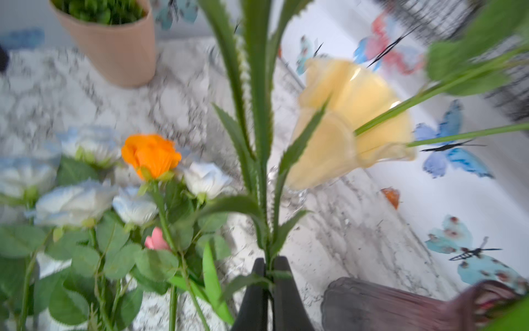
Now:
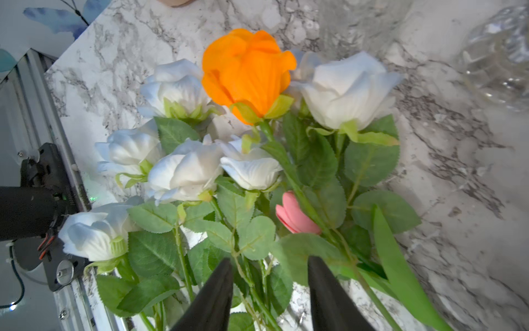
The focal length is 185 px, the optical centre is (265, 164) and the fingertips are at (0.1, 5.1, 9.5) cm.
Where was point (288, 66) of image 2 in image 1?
[176, 158]
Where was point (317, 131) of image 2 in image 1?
[186, 195]
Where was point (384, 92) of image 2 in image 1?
[221, 183]
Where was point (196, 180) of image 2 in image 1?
[86, 209]
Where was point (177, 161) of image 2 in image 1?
[74, 192]
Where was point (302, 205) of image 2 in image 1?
[165, 236]
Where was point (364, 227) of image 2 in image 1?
[200, 256]
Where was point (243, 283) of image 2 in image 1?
[95, 301]
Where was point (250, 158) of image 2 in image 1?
[138, 200]
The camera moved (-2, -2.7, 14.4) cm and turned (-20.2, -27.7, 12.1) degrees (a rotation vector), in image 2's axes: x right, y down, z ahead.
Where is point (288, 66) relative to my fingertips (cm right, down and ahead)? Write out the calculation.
Match in image 1: (176, 158)
Lens distortion: small, but non-square pixels can throw off triangulation
Estimated depth ≈ 11.2 cm
Right of the camera ≈ 1.3 cm
Down from the camera ≈ -5.5 cm
Offset = (right, down, depth) - fingertips = (1.3, -5.5, 11.2) - (0.1, 5.1, 9.5) = (1.2, -10.6, 1.7) cm
If I closed now, would that point be between the fingertips? no
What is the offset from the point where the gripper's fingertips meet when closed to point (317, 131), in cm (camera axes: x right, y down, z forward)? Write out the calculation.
Match in image 1: (186, 195)
Lens distortion: small
With the camera's turn undone = (186, 195) rotated by (20.2, 27.7, -12.1) degrees = (281, 134)
Disparity in x = 281 - 317 = -36 px
Pixels from centre = 281 - 265 = 16 px
Depth = (focal length × move right - pixels from centre × move ahead) / disparity = (185 × (-2) - 16 × 14.4) / (-36) = (-370 - 230.4) / (-36) = -600.4 / (-36) = 16.7 cm
Right of the camera ≈ 4.6 cm
Down from the camera ≈ -2.8 cm
Offset = (right, down, depth) - fingertips = (4.6, -2.8, 16.7) - (0.1, 5.1, 9.5) = (4.5, -7.9, 7.2) cm
If I closed now, would that point be between the fingertips? no
